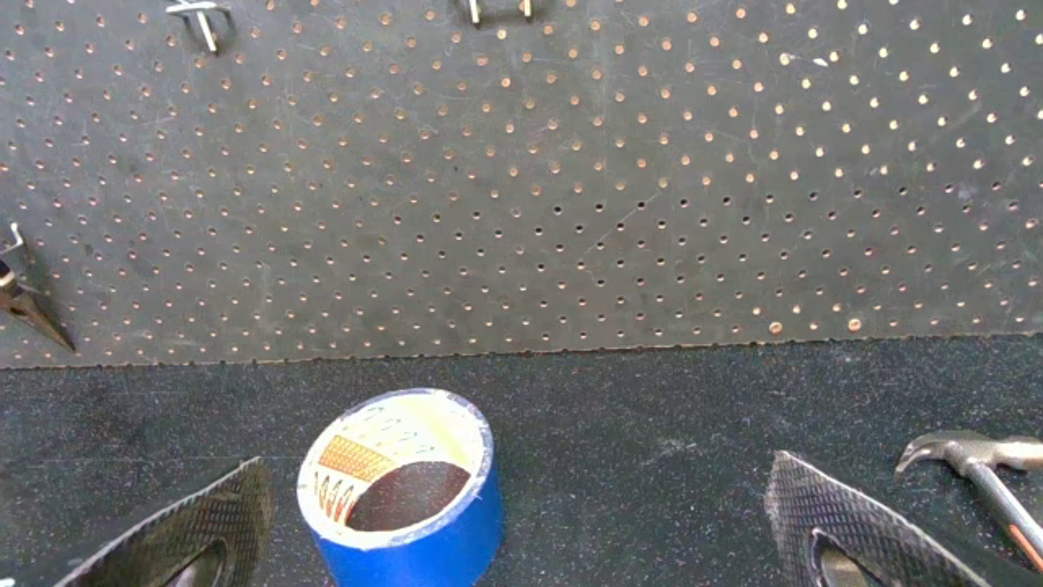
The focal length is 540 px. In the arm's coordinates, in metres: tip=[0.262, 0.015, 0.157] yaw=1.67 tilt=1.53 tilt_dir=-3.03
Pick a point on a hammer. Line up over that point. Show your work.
Hammer: at (962, 447)
Going straight down, the gripper lands: below the picture
Offset right in the picture ≈ 0.210 m
Offset up in the picture ≈ 0.127 m
Picture right, in the arm's axes = (cos(yaw), sin(yaw)) = (cos(1.67), sin(1.67)) = (-0.099, 0.995)
Picture up, in the arm's axes = (-sin(yaw), cos(yaw)) = (-0.995, -0.099)
Move = offset right × picture right + offset up × picture up = 0.210 × (-0.099, 0.995) + 0.127 × (-0.995, -0.099) = (-0.147, 0.196) m
New position = tip + move = (0.262, 0.015) + (-0.147, 0.196) = (0.115, 0.211) m
Distance to move = √((-0.147)² + 0.196²) = 0.245 m
Already lined up (within 0.02 m)? 0.245 ≥ 0.02, so no
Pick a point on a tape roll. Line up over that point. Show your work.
Tape roll: at (400, 503)
Going straight down, the gripper lands: below the picture
Offset right in the picture ≈ -0.078 m
Offset up in the picture ≈ 0.115 m
Picture right, in the arm's axes = (cos(yaw), sin(yaw)) = (cos(1.67), sin(1.67)) = (-0.099, 0.995)
Picture up, in the arm's axes = (-sin(yaw), cos(yaw)) = (-0.995, -0.099)
Move = offset right × picture right + offset up × picture up = -0.078 × (-0.099, 0.995) + 0.115 × (-0.995, -0.099) = (-0.107, -0.089) m
New position = tip + move = (0.262, 0.015) + (-0.107, -0.089) = (0.155, -0.074) m
Distance to move = √((-0.107)² + (-0.089)²) = 0.139 m
Already lined up (within 0.02 m)? 0.139 ≥ 0.02, so no
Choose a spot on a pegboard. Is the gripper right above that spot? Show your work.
Pegboard: at (610, 173)
Going straight down, the gripper lands: below the picture
Offset right in the picture ≈ 0.048 m
Offset up in the picture ≈ 0.247 m
Picture right, in the arm's axes = (cos(yaw), sin(yaw)) = (cos(1.67), sin(1.67)) = (-0.099, 0.995)
Picture up, in the arm's axes = (-sin(yaw), cos(yaw)) = (-0.995, -0.099)
Move = offset right × picture right + offset up × picture up = 0.048 × (-0.099, 0.995) + 0.247 × (-0.995, -0.099) = (-0.251, 0.023) m
New position = tip + move = (0.262, 0.015) + (-0.251, 0.023) = (0.011, 0.038) m
Distance to move = √((-0.251)² + 0.023²) = 0.252 m
Lined up (within 0.02 m)? 0.252 ≥ 0.02, so no
